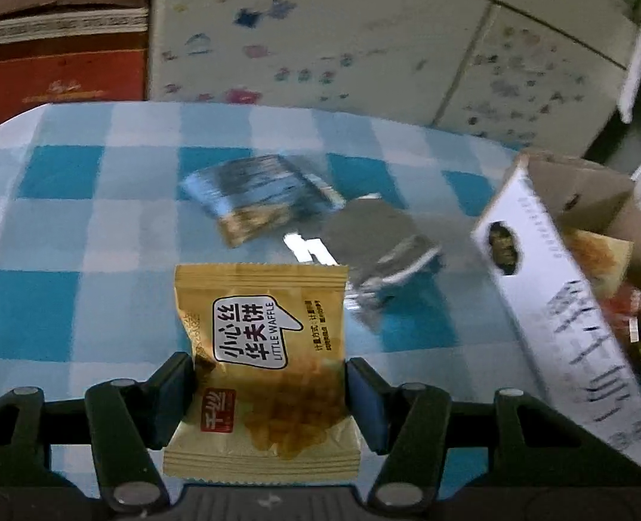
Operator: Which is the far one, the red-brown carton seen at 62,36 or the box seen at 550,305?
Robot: red-brown carton
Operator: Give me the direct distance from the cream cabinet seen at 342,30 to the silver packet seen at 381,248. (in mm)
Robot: 185
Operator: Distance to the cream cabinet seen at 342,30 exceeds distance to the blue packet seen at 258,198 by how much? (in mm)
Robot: 53
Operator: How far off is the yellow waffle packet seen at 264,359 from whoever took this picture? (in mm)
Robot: 145
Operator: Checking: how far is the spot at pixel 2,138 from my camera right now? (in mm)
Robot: 263
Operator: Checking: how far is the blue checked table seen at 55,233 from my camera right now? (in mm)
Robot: 229
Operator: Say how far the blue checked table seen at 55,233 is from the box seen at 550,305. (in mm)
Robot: 306
